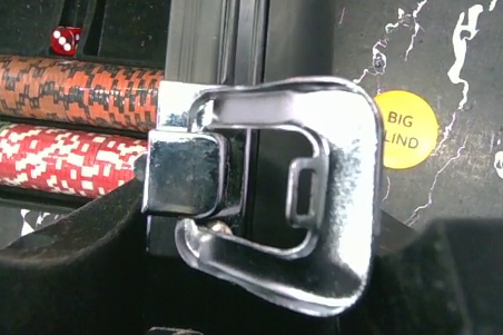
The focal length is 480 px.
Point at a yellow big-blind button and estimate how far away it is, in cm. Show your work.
Pixel: (411, 127)
Endpoints: (404, 90), (413, 166)
Size in the image = √((413 - 404)² + (166 - 90)²) = 77 px
Actual size ≈ 4.7 cm
Distance = focal length · actual size / size in the image = 480 · 4.7 / 77 = 29.3 cm
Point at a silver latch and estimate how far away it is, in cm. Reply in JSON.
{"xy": [306, 277], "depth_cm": 6.3}
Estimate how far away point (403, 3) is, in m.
0.312
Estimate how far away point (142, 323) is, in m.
0.094
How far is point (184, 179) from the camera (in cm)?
8.5
